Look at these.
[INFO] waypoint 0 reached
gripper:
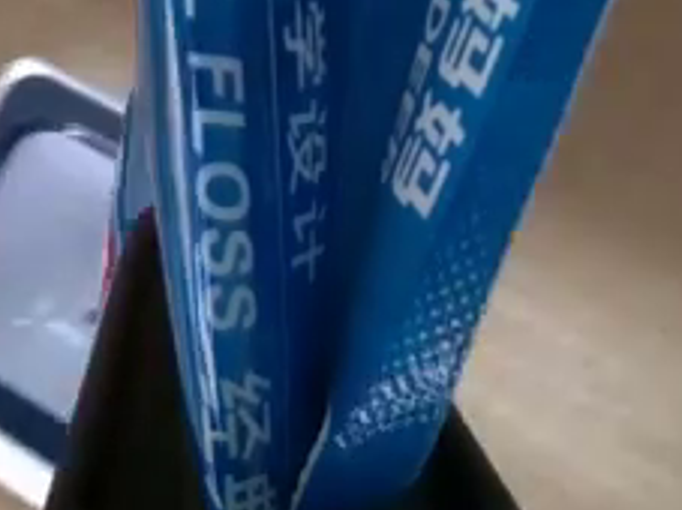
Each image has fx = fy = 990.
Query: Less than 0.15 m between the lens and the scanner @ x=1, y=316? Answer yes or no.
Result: No
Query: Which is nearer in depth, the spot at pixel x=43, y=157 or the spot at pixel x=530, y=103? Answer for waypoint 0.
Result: The spot at pixel x=530, y=103
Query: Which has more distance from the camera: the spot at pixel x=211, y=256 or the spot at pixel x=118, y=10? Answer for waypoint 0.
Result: The spot at pixel x=118, y=10
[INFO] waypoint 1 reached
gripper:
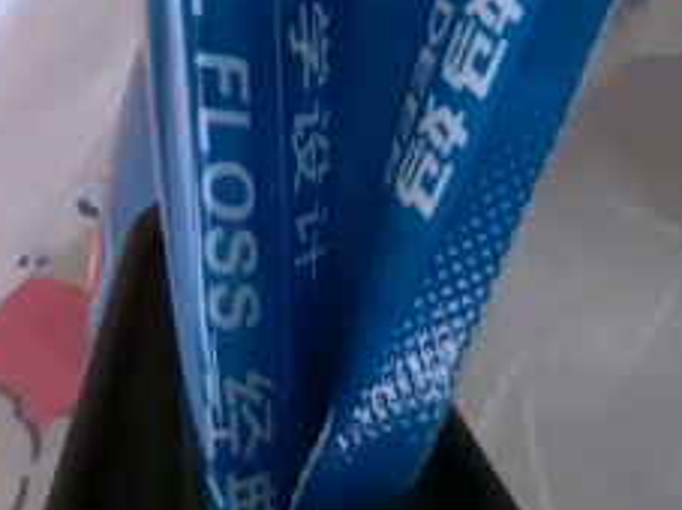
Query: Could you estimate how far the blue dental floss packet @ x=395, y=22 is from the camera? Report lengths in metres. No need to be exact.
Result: 0.08 m
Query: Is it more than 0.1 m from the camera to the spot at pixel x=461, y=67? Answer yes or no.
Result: No
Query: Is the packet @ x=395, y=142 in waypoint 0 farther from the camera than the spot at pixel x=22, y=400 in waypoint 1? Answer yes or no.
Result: No
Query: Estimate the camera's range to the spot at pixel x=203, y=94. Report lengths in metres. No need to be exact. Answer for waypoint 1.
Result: 0.07 m
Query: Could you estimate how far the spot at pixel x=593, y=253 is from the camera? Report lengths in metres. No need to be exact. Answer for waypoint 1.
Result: 0.23 m
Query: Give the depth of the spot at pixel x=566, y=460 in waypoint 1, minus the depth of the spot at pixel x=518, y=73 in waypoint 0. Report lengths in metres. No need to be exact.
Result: 0.14 m
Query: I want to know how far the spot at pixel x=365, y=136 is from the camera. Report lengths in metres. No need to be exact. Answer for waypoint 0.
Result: 0.08 m
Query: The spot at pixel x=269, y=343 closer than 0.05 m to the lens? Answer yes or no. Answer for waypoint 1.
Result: No
